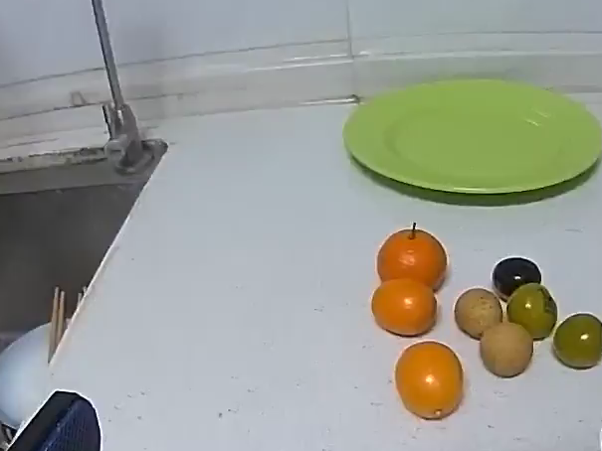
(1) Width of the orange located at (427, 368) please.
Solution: 3 cm.
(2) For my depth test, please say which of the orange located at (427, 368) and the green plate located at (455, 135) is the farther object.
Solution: The green plate.
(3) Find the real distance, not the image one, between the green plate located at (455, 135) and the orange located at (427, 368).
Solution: 29 cm.
